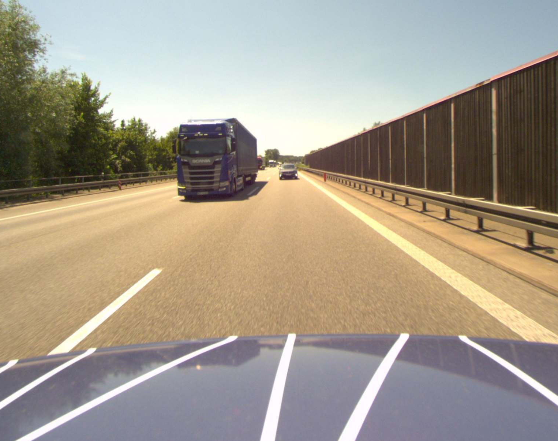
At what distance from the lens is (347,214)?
10588 mm

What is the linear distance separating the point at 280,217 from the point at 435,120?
5.97m

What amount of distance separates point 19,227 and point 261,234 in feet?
26.4

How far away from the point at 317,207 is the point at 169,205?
6.52 m

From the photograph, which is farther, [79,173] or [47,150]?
[79,173]

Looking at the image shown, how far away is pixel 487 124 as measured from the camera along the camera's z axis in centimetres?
754

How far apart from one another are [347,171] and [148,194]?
49.0 ft

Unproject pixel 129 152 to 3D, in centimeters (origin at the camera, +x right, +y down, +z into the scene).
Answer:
(-1537, -714, 3452)

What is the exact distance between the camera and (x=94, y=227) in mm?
9902

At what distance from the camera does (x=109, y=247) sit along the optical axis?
7408 millimetres

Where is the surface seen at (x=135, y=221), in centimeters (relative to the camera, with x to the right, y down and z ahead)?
(-441, -2, 1070)

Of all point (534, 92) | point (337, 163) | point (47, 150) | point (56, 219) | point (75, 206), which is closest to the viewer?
point (534, 92)

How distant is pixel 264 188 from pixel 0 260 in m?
16.0

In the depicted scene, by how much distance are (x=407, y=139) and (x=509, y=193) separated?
635 centimetres

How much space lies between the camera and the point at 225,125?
50.0ft

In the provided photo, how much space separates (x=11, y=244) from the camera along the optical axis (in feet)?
27.1

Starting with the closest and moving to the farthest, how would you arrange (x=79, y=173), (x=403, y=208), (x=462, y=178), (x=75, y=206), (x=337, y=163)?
(x=462, y=178) → (x=403, y=208) → (x=75, y=206) → (x=79, y=173) → (x=337, y=163)

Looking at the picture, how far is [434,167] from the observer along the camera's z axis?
10664mm

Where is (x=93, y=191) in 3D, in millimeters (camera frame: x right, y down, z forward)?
(-13089, -2212, 24158)

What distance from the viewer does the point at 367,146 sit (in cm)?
1948

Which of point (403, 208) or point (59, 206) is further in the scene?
point (59, 206)

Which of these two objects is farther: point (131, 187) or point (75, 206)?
point (131, 187)

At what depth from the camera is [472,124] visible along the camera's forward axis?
825 centimetres
